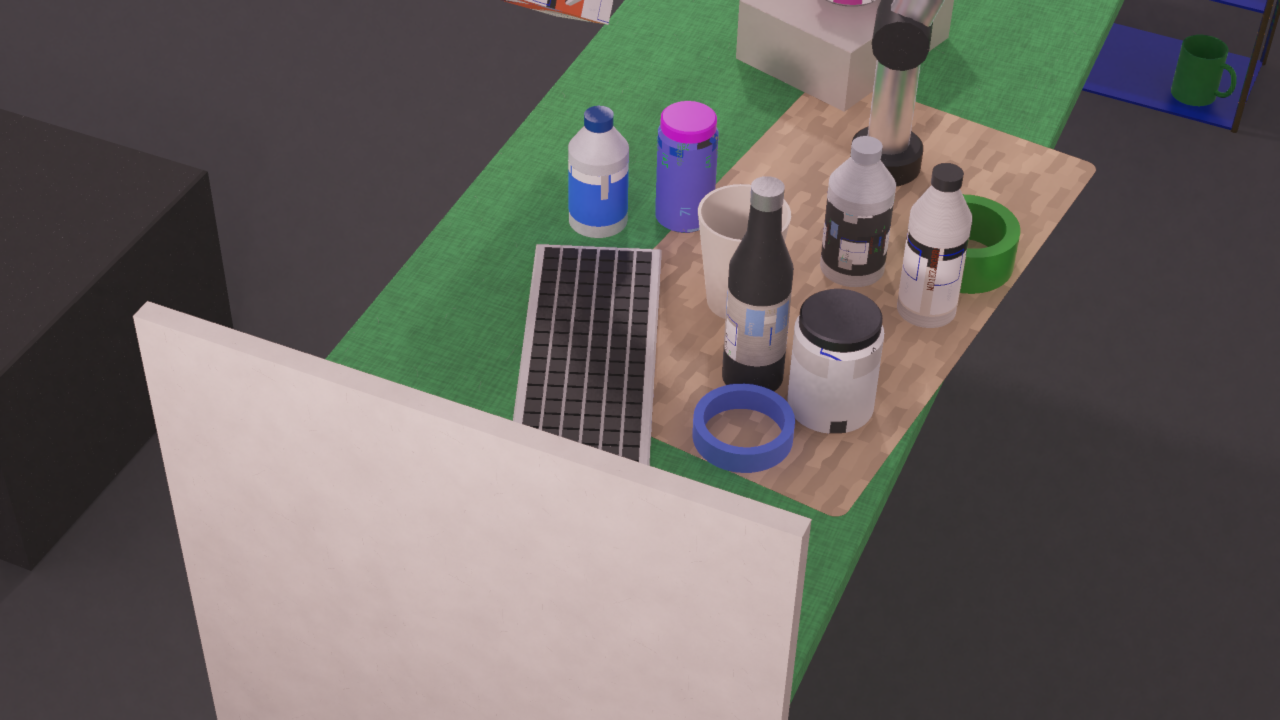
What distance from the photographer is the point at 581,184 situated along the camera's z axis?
1.995 m

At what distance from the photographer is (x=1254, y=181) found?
11.493ft

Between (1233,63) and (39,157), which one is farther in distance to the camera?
(1233,63)

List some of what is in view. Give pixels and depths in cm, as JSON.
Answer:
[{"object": "bottle", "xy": [935, 251], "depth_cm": 187.4}]

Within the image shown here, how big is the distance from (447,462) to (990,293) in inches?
27.83

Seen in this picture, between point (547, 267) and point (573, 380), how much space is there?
0.170 meters

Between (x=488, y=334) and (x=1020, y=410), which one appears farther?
(x=1020, y=410)

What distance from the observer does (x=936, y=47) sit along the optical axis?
2315mm

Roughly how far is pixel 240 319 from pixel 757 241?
5.286 feet

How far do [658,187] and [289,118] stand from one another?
1.723 m

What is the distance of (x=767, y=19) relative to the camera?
2.219 metres

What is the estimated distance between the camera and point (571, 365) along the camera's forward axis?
6.116 feet

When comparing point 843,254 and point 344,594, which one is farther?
point 843,254

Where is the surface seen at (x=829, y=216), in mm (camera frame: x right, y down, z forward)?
(191, -145, 1949)

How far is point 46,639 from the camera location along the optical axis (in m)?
2.673

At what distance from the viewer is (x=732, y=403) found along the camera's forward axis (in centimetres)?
184.3

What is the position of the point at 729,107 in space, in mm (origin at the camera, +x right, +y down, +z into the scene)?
(102, -289, 2215)

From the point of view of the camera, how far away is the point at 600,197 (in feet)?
6.561
